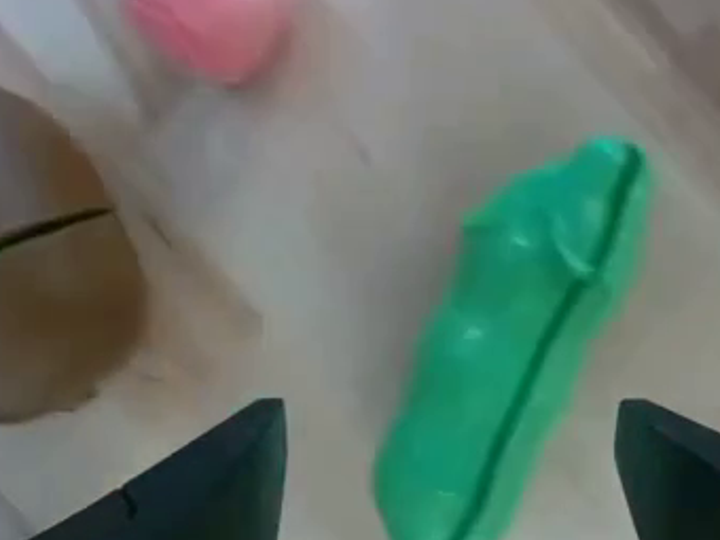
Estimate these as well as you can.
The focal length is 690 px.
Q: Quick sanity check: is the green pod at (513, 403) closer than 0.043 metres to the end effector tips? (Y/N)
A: Y
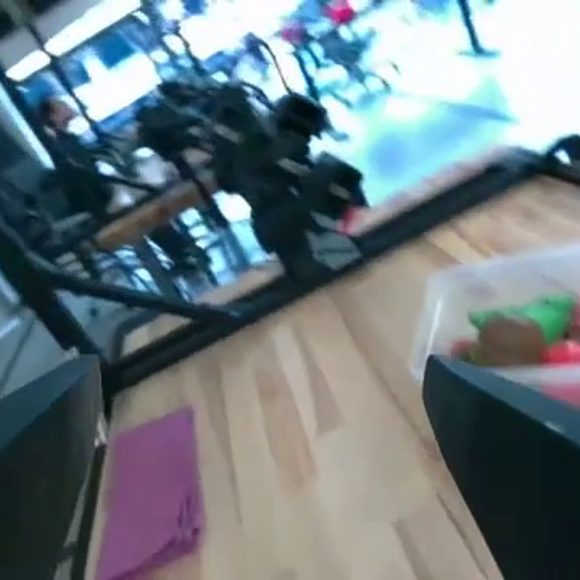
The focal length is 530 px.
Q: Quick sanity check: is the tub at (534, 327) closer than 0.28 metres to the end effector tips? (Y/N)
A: N
